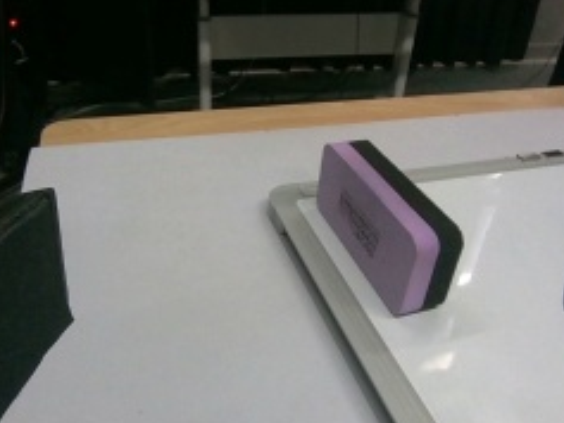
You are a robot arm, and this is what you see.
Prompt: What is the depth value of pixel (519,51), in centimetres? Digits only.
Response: 259.1

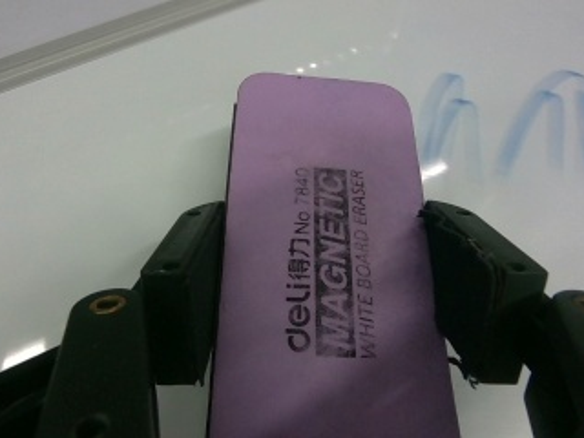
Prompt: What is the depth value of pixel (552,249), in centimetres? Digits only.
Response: 12.8

